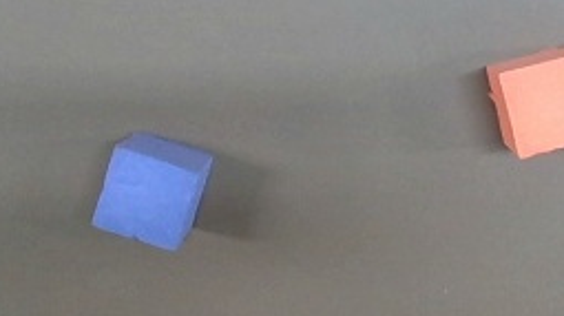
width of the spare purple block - 2.7 in
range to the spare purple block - 22.6 in
